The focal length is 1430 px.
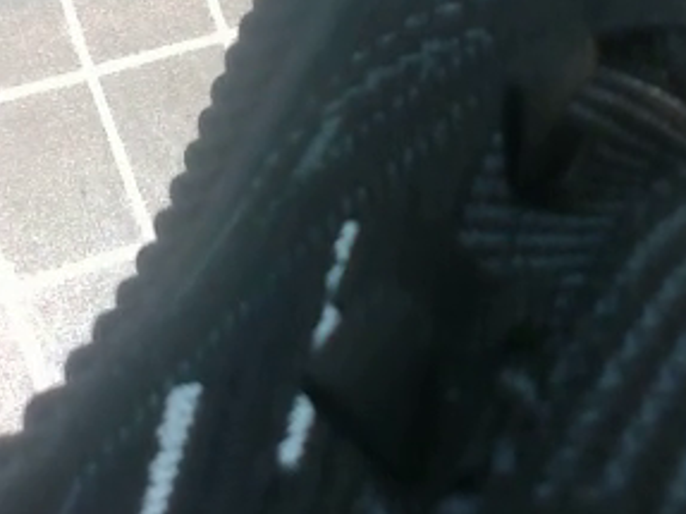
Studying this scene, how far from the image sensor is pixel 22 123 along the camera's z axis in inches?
14.38

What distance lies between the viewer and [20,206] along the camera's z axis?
361mm

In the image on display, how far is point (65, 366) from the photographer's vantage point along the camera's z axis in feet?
1.152

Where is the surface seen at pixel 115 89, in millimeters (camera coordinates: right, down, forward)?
(-60, -44, 375)

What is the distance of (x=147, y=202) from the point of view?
0.373 metres

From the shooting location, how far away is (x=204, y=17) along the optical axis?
0.387 metres

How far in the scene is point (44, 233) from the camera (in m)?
0.363

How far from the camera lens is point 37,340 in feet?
1.172

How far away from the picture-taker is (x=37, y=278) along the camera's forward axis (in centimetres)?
36.0

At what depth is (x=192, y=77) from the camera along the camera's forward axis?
0.383 metres
